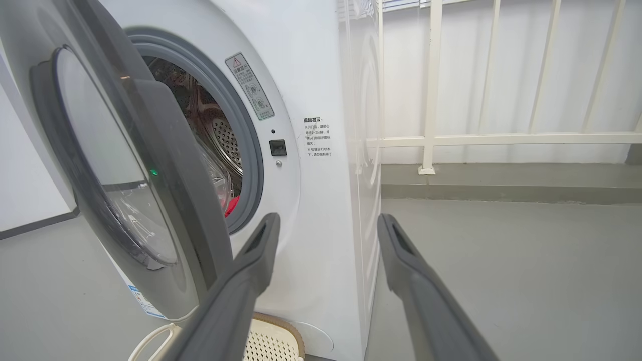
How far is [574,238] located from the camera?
665 millimetres

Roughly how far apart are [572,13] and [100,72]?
1.187 m

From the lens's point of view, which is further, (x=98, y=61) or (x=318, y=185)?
(x=318, y=185)

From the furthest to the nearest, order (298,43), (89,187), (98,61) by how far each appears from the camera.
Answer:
(89,187) → (298,43) → (98,61)

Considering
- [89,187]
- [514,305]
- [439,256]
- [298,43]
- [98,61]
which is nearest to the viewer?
[98,61]

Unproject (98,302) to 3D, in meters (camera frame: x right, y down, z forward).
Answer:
(-0.669, 0.373, 0.714)

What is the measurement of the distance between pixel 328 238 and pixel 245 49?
257 millimetres

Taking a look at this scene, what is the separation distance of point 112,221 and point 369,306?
1.670 feet

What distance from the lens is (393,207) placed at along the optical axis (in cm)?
93.6

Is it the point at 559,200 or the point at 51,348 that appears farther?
the point at 559,200

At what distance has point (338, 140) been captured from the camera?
10.82 inches

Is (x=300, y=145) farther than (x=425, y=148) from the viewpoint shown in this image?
No

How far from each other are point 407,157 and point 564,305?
703mm

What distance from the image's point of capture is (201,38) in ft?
0.934

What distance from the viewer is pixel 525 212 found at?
2.635 ft

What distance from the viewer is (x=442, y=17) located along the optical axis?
0.851 metres

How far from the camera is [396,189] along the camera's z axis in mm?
975

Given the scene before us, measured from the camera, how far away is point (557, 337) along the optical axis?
0.447 meters

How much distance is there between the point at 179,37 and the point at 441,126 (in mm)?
977

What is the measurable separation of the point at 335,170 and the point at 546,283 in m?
0.647

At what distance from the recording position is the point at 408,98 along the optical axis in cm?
99.3

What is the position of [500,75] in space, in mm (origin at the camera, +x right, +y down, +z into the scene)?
(663, -379, 863)

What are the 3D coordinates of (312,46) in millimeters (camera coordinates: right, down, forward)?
(-6, -133, 241)
